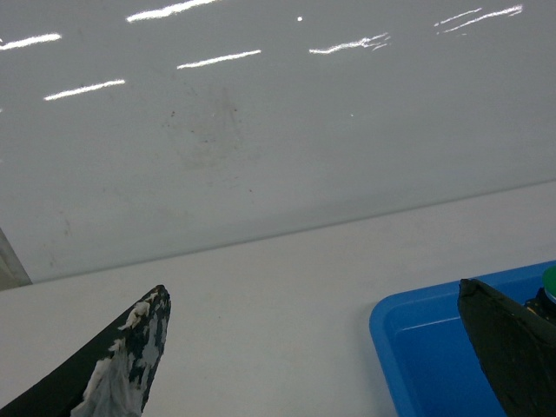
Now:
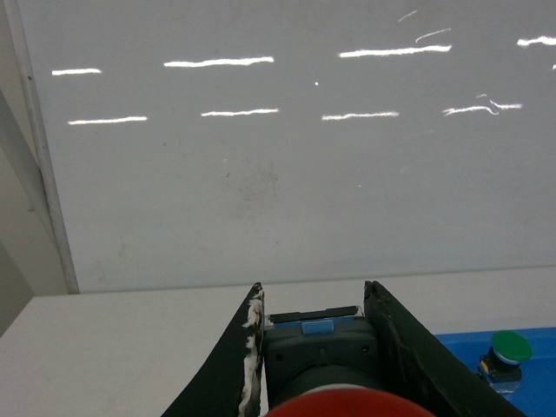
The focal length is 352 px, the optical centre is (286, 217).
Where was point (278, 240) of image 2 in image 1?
[251, 188]
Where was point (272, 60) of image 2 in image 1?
out of view
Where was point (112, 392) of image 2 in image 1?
hidden
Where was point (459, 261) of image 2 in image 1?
[478, 183]
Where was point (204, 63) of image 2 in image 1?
out of view
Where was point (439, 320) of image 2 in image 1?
[461, 258]
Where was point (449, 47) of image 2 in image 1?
out of view
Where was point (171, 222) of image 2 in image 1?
[117, 185]
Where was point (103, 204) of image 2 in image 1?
[28, 174]
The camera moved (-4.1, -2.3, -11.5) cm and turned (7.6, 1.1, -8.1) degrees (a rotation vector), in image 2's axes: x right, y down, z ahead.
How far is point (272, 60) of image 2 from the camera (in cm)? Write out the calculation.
Same point in image 1: out of view, so can't triangulate
Depth ≈ 51.5 cm
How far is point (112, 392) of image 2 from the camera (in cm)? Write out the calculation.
Same point in image 1: hidden, so can't triangulate
Depth ≈ 44.1 cm
